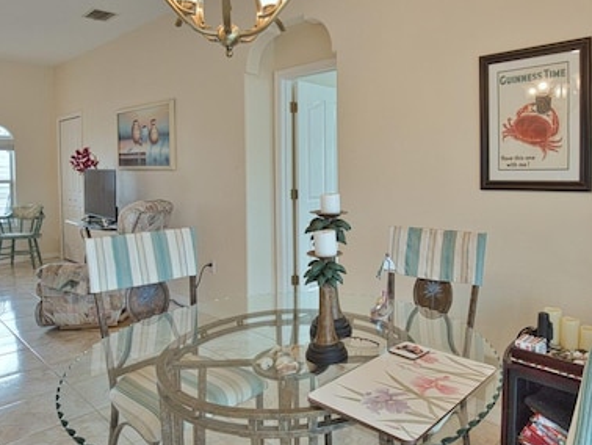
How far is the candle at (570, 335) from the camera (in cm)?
181.6
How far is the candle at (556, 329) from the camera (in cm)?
186.9
